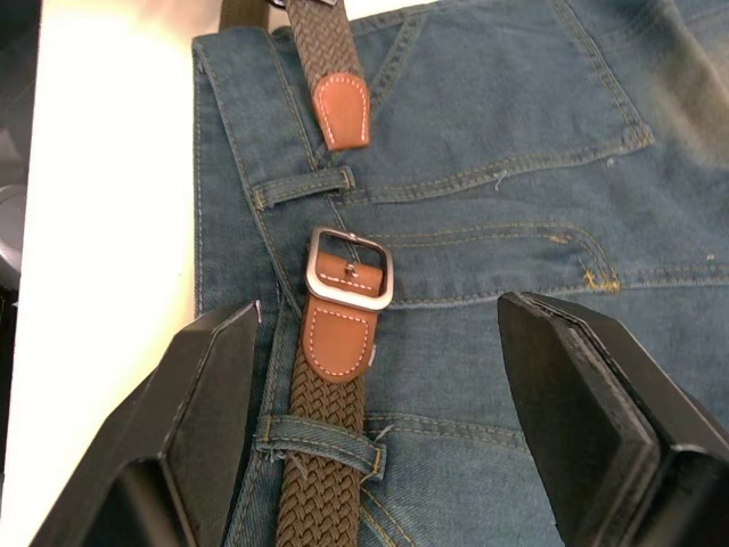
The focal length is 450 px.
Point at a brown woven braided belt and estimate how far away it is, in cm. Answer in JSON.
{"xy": [320, 495], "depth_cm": 14.1}
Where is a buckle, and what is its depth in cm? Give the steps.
Position in the image: (320, 290)
Opposite edges: (307, 260), (393, 279)
Size in the image = sqrt((393 - 307)^2 + (279 - 260)^2) = 88 px
Physical size: about 3.5 cm
Depth = focal length * physical size / size in the image = 450 * 3.5 / 88 = 17.9 cm
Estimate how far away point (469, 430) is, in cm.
17.4
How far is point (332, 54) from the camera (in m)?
0.212
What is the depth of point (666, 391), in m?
0.061
